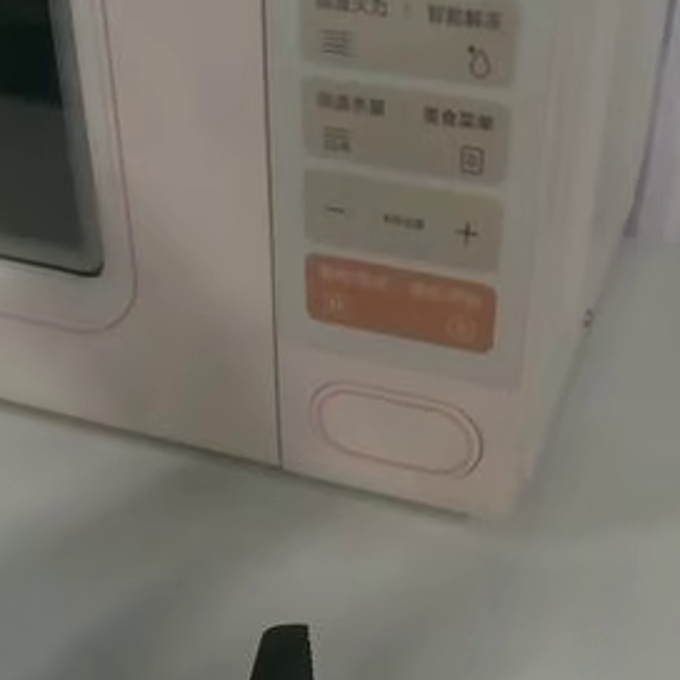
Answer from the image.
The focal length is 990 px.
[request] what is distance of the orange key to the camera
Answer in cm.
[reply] approx. 29.2 cm
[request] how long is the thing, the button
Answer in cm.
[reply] approx. 5.7 cm
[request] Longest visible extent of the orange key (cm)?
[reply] approx. 5.8 cm
